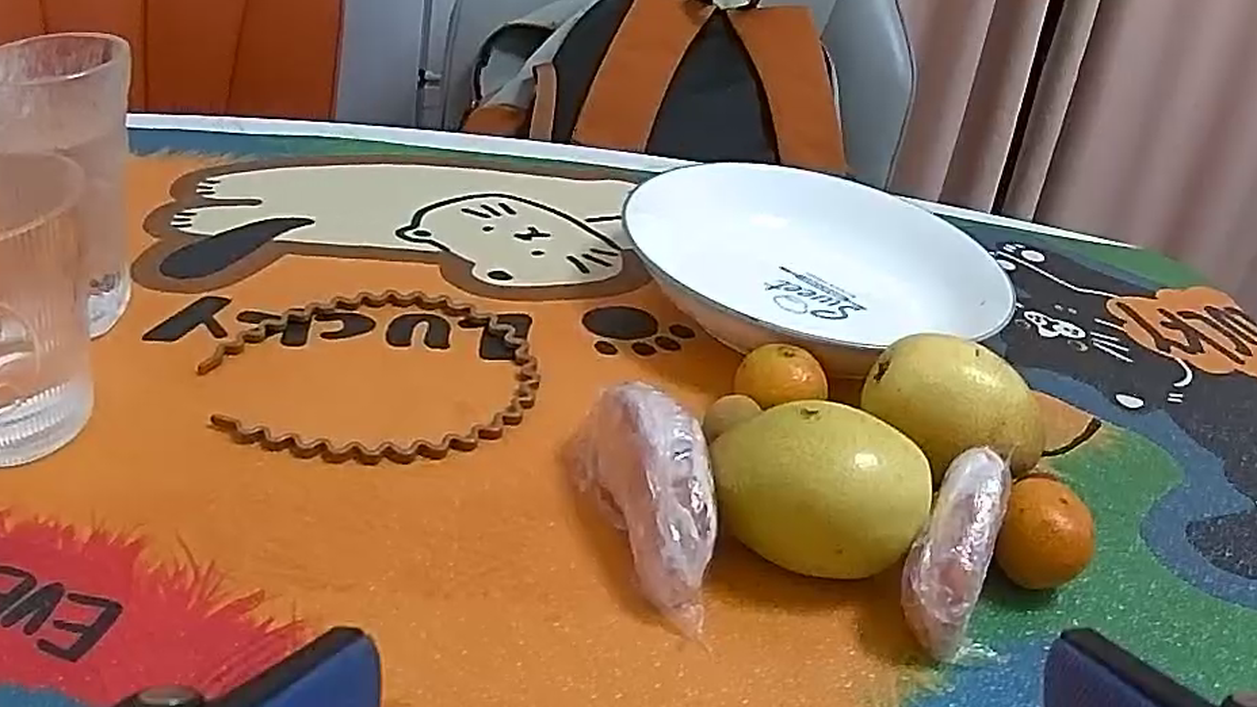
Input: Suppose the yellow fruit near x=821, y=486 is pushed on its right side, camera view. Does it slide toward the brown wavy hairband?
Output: yes
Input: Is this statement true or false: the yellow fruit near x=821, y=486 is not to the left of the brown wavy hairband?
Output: true
